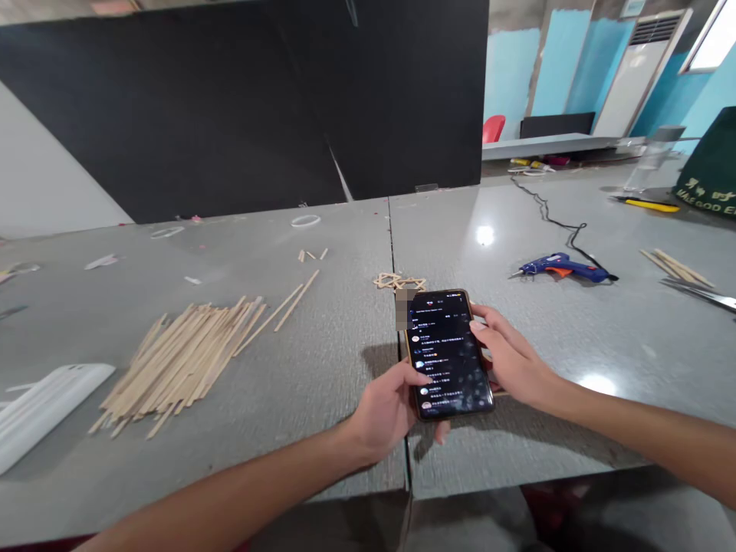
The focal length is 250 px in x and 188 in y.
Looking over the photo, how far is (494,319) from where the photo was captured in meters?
0.247

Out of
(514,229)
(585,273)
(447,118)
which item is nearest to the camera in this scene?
(585,273)

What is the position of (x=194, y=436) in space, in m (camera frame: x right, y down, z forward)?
(-0.194, 0.247, 0.348)

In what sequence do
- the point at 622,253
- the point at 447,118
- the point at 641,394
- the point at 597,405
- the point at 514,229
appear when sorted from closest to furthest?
the point at 597,405
the point at 641,394
the point at 622,253
the point at 514,229
the point at 447,118

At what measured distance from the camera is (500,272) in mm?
429

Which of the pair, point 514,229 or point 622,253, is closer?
point 622,253

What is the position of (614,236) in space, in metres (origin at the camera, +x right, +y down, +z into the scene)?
(0.536, -0.116, 0.440)

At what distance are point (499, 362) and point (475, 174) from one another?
2.750 ft

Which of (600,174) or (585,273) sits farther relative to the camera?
(600,174)

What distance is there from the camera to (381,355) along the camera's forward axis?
1.170 ft

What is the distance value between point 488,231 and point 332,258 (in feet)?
1.245

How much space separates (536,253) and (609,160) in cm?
87.0

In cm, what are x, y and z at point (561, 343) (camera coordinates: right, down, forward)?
(26.0, 12.3, 28.9)

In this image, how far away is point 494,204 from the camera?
0.665 m

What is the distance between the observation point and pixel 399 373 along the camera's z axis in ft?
0.746

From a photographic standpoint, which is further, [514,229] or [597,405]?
[514,229]

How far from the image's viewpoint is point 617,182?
0.628 m

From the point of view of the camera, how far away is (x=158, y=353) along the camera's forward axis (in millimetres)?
462

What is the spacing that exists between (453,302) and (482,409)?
144 mm

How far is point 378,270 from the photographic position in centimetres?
52.8

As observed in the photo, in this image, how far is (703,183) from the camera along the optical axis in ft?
1.400

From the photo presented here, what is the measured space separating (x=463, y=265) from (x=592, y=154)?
101.9 cm

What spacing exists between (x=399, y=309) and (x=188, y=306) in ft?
1.536
